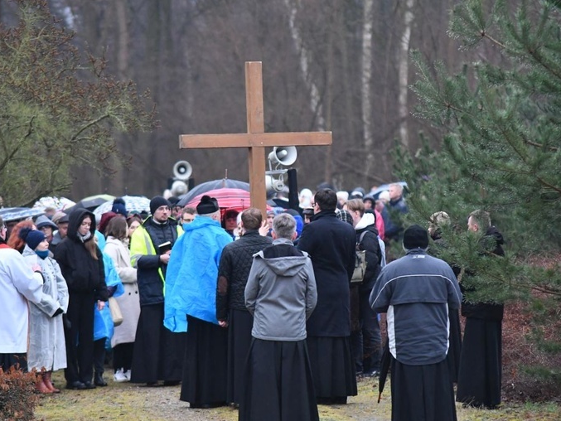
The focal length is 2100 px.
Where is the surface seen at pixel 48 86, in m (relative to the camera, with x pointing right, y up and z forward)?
(-3.14, 1.67, 28.38)

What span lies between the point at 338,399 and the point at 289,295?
358 cm

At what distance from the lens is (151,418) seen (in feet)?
61.7

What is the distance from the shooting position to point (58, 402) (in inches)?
818

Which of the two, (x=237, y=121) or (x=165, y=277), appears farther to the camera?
(x=237, y=121)

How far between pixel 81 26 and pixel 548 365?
2192 inches

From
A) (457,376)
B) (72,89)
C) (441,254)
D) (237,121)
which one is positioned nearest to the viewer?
(441,254)

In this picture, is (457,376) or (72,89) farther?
(72,89)

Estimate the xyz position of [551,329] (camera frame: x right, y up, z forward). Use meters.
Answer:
(2.88, -1.27, 22.36)

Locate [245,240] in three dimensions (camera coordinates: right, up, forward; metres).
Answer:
(-0.30, -0.26, 18.16)

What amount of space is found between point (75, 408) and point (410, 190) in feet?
28.0

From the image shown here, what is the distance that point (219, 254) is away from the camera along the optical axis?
19323 mm

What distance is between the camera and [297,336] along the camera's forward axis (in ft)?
55.2

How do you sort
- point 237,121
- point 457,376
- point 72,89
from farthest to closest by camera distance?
point 237,121 → point 72,89 → point 457,376

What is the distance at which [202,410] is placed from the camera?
19.5 meters

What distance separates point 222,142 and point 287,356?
524 cm

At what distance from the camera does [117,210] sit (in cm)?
2650

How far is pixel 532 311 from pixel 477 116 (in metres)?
1.79

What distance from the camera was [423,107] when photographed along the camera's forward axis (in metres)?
17.7

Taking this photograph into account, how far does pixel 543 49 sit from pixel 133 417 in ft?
17.9

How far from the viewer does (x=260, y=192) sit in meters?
21.7

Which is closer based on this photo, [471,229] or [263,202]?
[471,229]

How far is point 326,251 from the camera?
19402 mm
